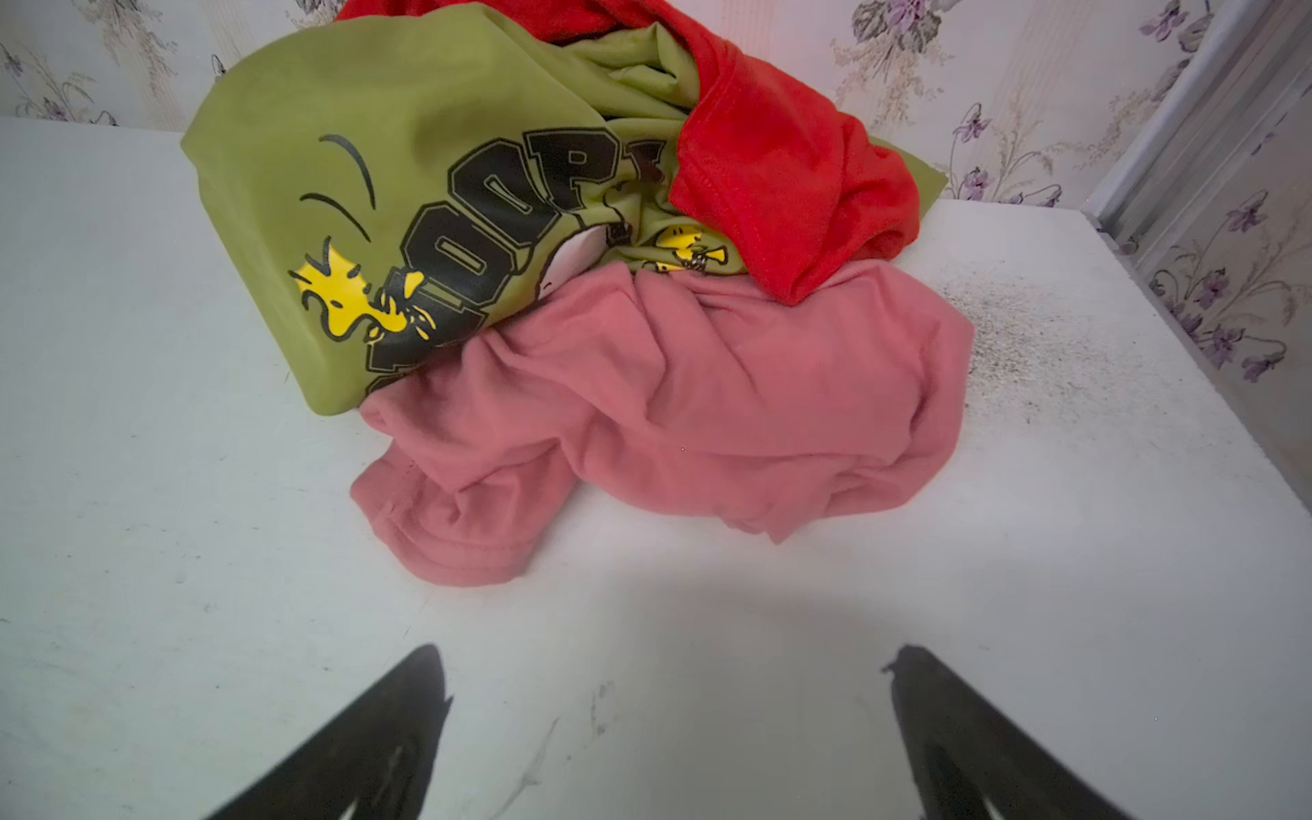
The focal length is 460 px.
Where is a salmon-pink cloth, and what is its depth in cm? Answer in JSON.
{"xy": [667, 388], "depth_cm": 19.3}
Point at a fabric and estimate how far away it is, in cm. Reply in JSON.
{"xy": [407, 155], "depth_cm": 15.5}
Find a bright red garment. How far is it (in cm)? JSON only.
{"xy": [786, 178], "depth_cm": 21.8}
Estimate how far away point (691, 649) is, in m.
0.163
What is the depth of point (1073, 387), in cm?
23.9
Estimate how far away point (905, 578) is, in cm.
17.9
